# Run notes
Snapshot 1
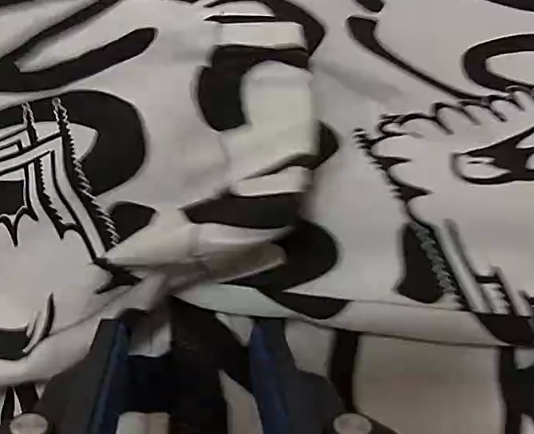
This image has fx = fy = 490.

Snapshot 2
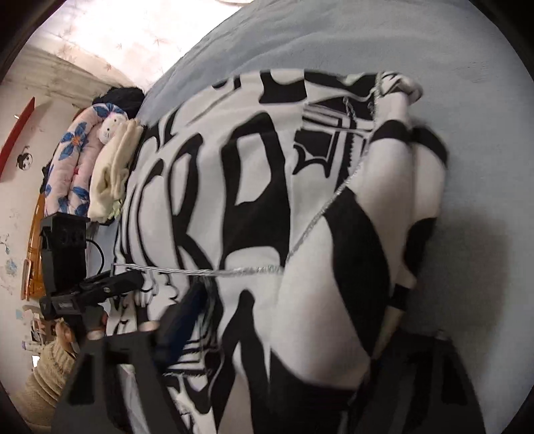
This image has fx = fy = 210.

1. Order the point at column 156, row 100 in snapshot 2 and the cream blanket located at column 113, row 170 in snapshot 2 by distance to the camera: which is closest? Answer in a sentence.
It looks like the cream blanket located at column 113, row 170 in snapshot 2 is nearer.
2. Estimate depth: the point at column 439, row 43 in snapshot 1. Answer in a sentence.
Its depth is about 7.6 inches.
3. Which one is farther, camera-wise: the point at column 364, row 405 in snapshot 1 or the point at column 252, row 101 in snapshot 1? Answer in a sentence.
My answer is the point at column 252, row 101 in snapshot 1.
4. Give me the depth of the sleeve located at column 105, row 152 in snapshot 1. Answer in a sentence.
I'd estimate 6.6 inches.
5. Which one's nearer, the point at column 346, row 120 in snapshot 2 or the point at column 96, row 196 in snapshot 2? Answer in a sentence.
The point at column 346, row 120 in snapshot 2 is in front.
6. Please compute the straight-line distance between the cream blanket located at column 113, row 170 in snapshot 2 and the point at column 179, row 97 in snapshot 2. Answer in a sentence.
I get 10.3 inches.
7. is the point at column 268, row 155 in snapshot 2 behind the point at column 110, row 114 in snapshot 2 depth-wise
no
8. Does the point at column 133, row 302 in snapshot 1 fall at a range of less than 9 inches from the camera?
yes
